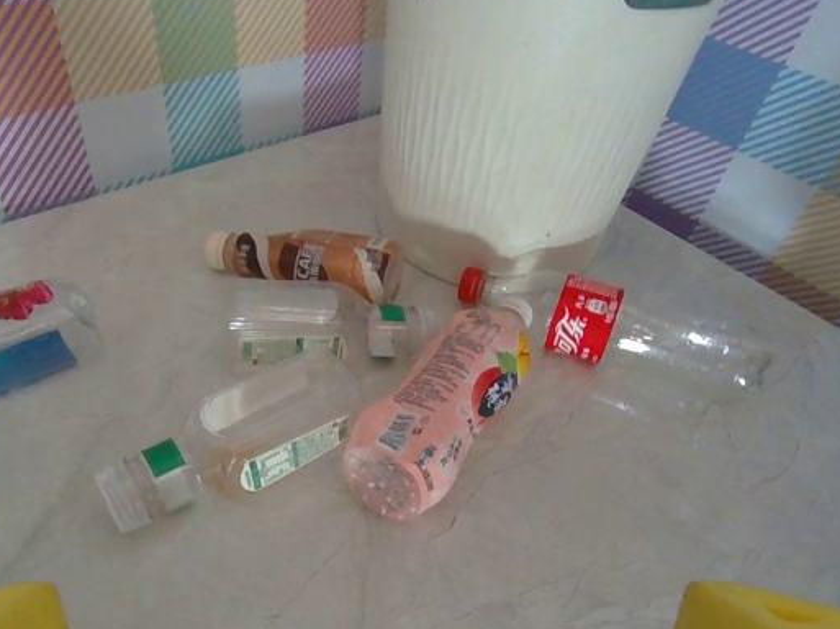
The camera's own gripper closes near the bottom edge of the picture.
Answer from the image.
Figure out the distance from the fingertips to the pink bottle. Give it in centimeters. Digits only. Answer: 28.2
